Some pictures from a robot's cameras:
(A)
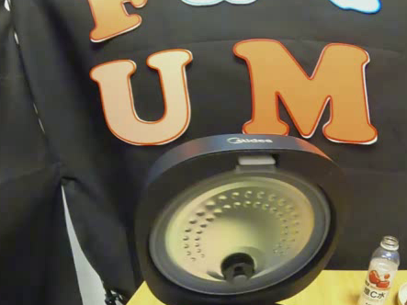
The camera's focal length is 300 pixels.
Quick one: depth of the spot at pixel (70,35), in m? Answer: 0.871 m.
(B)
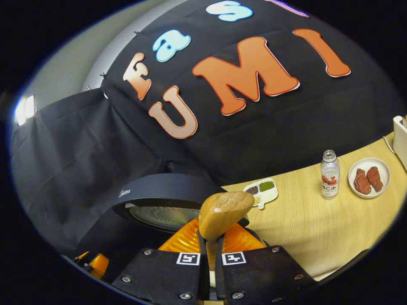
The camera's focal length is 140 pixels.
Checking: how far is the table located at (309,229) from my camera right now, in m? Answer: 0.244 m.
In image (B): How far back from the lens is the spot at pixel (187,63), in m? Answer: 0.470 m.
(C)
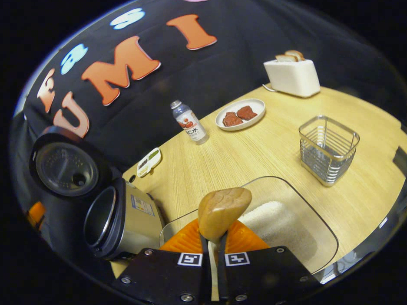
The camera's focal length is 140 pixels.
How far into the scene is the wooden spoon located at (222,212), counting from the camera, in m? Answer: 0.082 m.
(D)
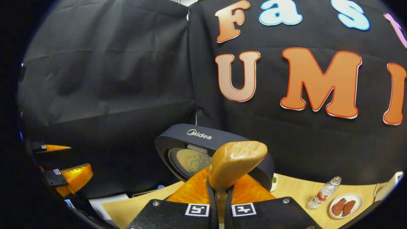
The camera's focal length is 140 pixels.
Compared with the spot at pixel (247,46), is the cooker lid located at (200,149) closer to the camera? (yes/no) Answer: Yes.
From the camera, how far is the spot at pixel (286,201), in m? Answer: 0.060 m.
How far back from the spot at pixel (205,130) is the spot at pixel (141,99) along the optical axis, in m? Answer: 0.653 m.
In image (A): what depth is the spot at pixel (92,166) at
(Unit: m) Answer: 0.949 m.
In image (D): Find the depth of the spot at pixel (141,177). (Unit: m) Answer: 0.950 m.
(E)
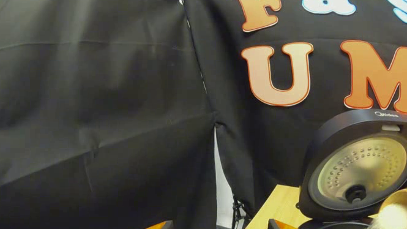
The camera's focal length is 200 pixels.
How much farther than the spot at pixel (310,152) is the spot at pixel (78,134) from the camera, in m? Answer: 0.200 m.
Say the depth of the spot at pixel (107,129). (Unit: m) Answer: 0.533 m.
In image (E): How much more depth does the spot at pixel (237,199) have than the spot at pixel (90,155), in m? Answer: 0.589 m.
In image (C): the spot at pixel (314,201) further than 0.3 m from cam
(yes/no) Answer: No.
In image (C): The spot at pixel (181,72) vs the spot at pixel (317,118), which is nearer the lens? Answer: The spot at pixel (317,118).
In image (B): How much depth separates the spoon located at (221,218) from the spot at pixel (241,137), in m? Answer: 0.518 m.
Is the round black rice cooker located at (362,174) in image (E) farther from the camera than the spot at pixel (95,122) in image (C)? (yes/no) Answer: No.
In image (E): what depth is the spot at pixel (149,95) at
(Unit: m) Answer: 0.702 m.
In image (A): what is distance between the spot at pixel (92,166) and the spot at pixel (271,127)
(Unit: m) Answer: 0.602 m.
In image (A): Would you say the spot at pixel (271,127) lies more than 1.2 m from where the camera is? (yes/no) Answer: No.
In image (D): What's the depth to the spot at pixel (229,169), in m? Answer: 0.086 m.
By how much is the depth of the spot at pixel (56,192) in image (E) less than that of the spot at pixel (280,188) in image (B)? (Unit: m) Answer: 0.146 m.
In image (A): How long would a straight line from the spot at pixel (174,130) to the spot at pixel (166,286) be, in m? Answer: 0.565 m.
